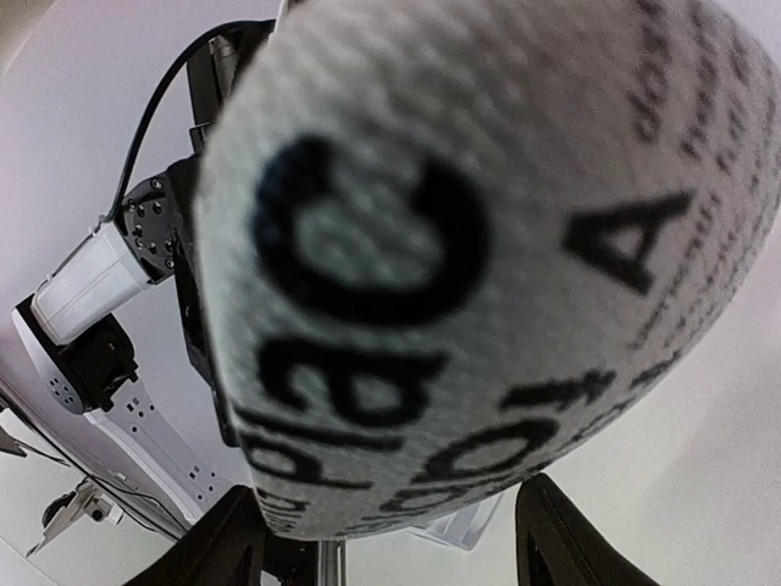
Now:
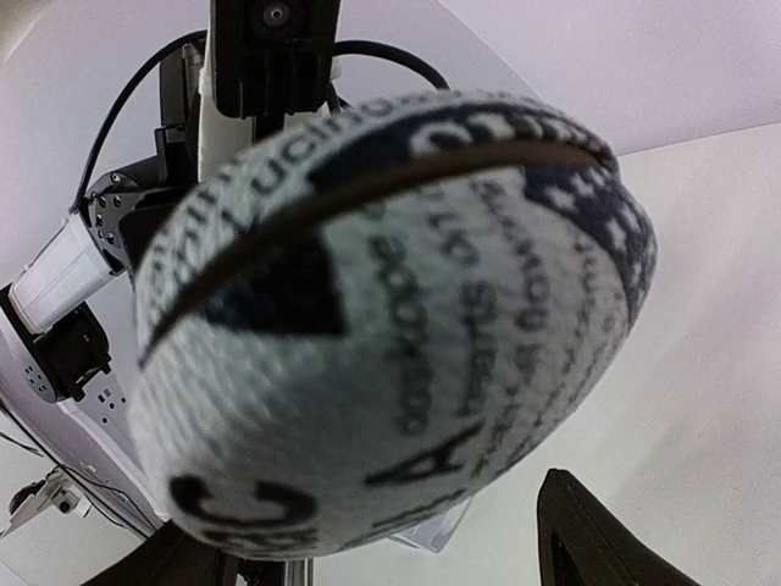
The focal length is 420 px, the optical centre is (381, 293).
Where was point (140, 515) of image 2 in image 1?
[172, 519]
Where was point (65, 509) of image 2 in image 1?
[98, 517]
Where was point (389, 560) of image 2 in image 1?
[421, 559]
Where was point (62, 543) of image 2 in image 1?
[97, 551]
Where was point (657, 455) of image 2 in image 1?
[690, 448]
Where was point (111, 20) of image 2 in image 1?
[105, 28]
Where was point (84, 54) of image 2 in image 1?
[81, 65]
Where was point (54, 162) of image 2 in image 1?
[60, 176]
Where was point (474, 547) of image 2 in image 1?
[505, 545]
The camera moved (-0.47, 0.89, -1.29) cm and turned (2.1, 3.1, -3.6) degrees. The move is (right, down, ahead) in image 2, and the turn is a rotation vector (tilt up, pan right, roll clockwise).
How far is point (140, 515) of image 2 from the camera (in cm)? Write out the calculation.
In image 1: (172, 519)
Lens distortion: too large to triangulate
Depth ≈ 62.4 cm
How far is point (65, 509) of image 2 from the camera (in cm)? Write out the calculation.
In image 1: (98, 517)
Lens distortion: too large to triangulate
Depth ≈ 64.9 cm
